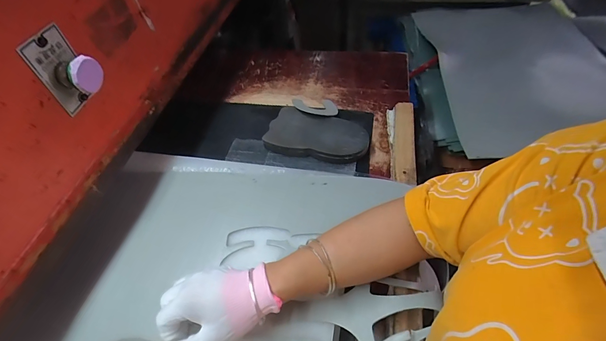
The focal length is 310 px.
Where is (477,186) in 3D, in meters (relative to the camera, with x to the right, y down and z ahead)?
(0.160, 0.014, 0.286)

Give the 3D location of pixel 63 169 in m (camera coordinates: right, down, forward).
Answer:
(-0.293, -0.001, 0.382)

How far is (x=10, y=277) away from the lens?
32.6cm

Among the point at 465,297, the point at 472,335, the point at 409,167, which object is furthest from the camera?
the point at 409,167

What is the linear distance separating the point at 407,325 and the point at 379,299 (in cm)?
5.6

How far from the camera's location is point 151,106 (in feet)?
1.69

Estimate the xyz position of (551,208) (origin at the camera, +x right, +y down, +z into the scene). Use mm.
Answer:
(178, 27, 223)

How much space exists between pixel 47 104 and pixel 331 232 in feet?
1.16

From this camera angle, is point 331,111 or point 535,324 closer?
point 535,324

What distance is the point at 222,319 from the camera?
0.989ft

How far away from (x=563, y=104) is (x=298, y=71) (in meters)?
1.12

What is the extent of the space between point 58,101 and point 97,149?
0.264 ft

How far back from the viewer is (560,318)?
19.1 cm

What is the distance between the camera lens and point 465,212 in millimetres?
291

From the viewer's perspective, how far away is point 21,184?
0.33 metres

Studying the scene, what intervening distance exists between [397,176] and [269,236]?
23.7 cm

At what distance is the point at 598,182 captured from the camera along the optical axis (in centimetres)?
20.2

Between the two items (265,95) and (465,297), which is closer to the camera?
(465,297)

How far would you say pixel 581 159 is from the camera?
0.731 ft

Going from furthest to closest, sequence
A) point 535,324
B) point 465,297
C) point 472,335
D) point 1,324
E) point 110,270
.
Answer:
point 110,270
point 1,324
point 465,297
point 472,335
point 535,324

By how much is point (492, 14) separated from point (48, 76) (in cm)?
177.2

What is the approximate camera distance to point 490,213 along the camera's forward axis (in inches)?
10.83

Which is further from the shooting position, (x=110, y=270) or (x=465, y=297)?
(x=110, y=270)
